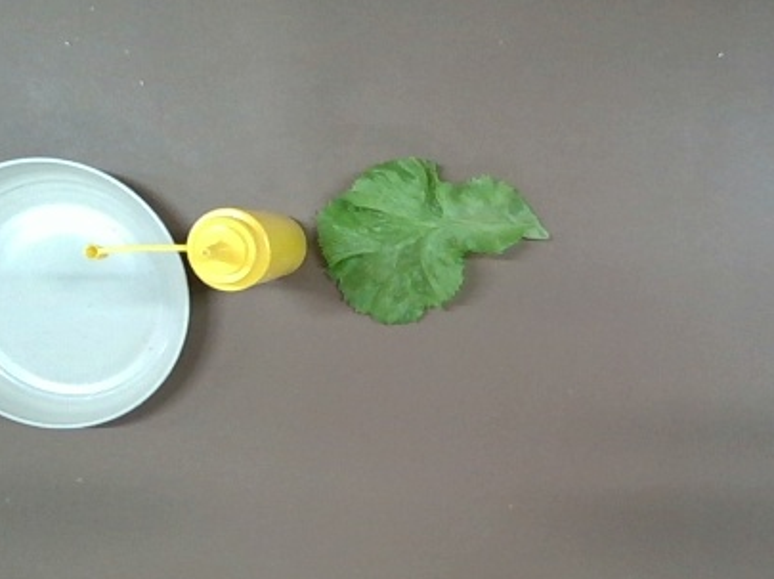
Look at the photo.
Please work out how wide the leaf at [396, 237] is.
(A) 140 millimetres
(B) 67 millimetres
(C) 97 millimetres
(D) 203 millimetres
A
Estimate depth: the leaf at [396, 237].
(A) 1051 millimetres
(B) 549 millimetres
B
